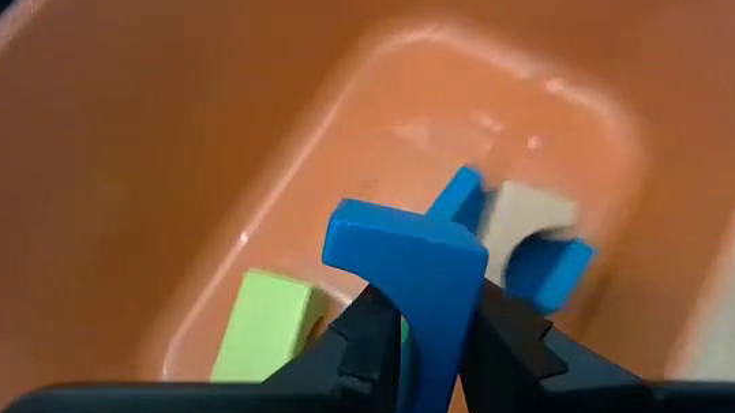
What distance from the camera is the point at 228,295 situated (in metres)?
0.209

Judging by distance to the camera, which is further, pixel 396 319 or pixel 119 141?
pixel 119 141

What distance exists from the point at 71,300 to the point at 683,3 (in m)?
0.253

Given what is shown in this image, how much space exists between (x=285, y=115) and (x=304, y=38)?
0.037 meters

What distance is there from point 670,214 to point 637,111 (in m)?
0.070

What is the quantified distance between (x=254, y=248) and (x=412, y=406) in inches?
5.60

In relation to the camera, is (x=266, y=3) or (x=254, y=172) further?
(x=254, y=172)

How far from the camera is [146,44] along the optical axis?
0.151 m

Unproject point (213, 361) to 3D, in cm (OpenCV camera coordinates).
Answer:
(-6.9, 7.0, 19.7)

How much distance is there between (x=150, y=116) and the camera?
164mm

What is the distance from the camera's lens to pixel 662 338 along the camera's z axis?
0.378 feet

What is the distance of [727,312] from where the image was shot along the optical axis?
17.6 cm

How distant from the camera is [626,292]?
5.96 inches

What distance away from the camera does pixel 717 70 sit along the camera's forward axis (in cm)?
15.9

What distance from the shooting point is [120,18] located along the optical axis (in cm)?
14.1

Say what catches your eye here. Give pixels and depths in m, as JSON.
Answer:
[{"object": "blue block", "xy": [401, 251], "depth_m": 0.085}]

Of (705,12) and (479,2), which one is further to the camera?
(479,2)

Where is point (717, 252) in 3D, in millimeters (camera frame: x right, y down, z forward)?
(95, 13, 115)
